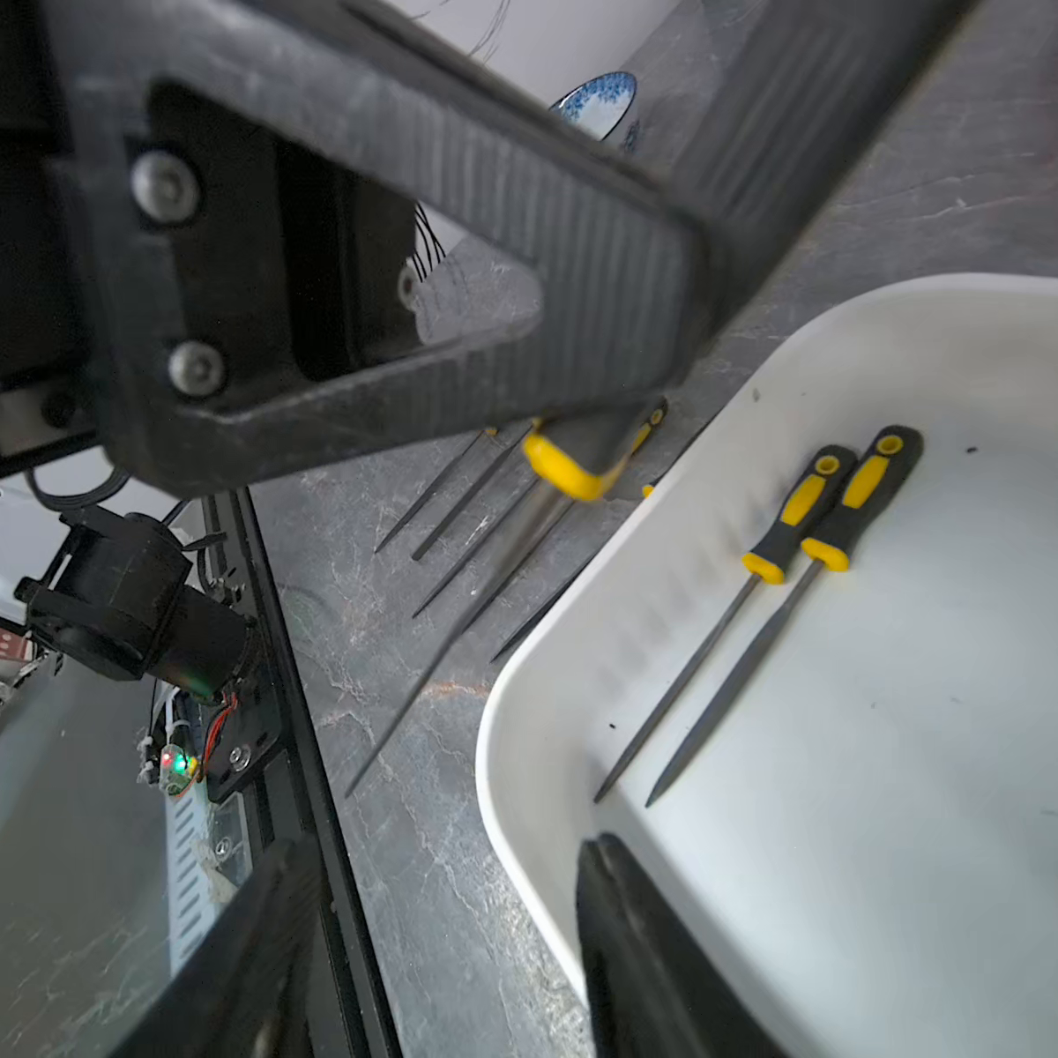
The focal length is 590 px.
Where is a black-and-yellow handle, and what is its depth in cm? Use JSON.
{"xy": [894, 453], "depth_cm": 23.3}
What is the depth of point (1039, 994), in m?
0.15
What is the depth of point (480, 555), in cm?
36.9
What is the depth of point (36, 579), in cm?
33.9
